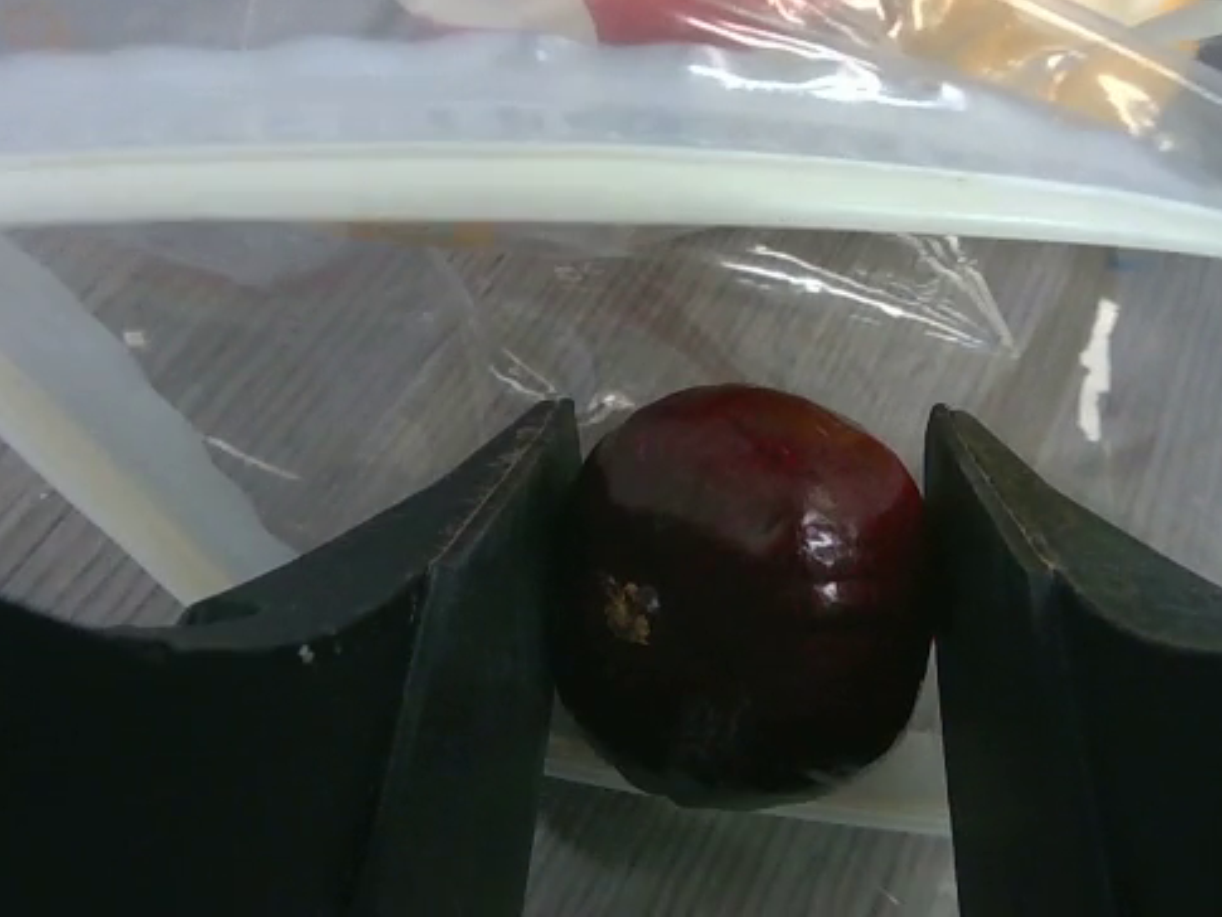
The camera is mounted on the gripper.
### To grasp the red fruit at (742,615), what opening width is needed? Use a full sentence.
The red fruit at (742,615) is approximately 4.5 centimeters in width.

